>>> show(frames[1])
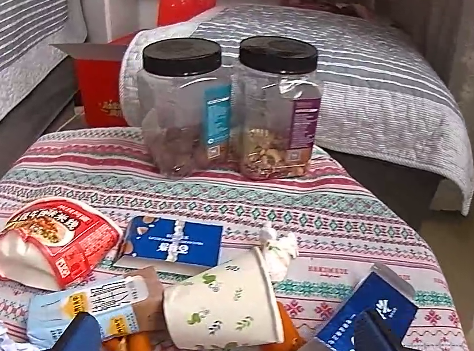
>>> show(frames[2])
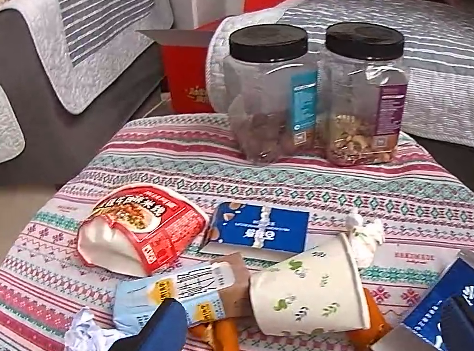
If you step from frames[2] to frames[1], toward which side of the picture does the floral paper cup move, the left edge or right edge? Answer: left edge
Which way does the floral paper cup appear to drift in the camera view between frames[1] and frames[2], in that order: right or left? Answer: right
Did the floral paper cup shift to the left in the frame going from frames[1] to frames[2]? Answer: no
